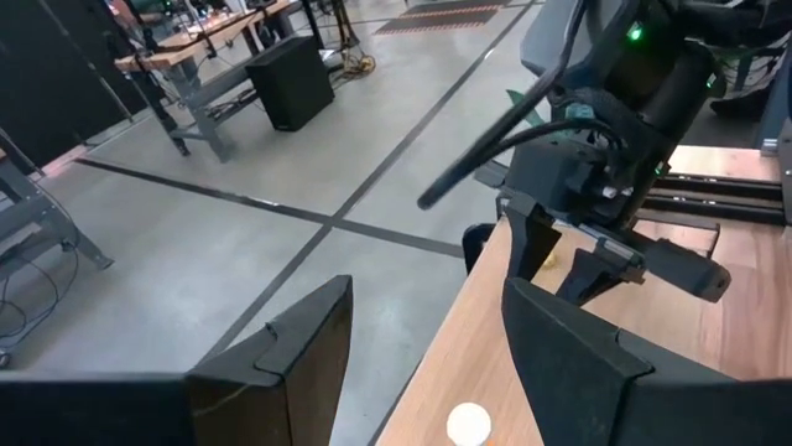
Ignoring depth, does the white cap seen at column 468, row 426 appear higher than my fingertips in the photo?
Nope.

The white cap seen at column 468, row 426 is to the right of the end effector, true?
Yep.

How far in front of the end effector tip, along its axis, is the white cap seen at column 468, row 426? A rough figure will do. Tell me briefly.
Around 137 millimetres forward.

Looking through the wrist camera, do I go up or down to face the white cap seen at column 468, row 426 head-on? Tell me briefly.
Shift down.

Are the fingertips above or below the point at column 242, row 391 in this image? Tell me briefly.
In the image, the fingertips are above the point at column 242, row 391.

